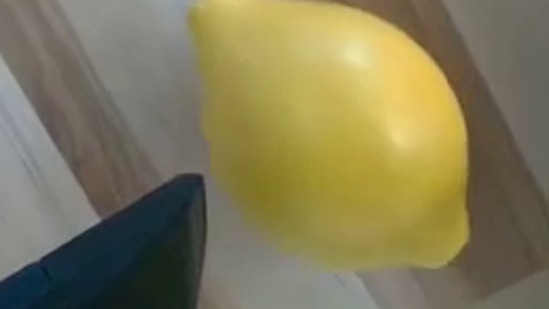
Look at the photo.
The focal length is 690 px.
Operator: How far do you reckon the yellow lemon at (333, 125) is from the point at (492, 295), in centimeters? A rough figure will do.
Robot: Roughly 7 centimeters in a straight line.
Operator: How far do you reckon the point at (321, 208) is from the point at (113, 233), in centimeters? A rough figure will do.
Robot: Roughly 4 centimeters in a straight line.
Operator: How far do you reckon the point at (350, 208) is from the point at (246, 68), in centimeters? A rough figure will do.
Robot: Roughly 3 centimeters in a straight line.
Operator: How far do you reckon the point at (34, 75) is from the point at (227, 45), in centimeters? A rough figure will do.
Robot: Roughly 6 centimeters in a straight line.
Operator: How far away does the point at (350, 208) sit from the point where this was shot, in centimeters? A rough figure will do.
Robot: It's roughly 11 centimeters from the lens.
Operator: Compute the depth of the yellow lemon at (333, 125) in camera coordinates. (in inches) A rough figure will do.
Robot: Depth: 4 inches.
